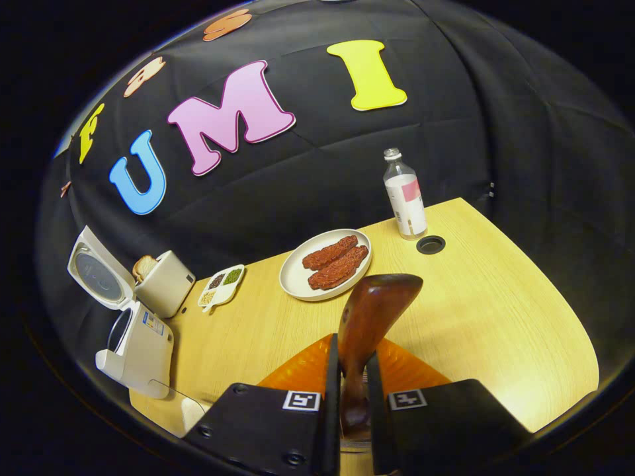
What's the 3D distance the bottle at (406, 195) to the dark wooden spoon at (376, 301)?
312 millimeters

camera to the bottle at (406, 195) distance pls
339 millimeters

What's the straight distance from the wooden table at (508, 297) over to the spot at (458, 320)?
83 millimeters

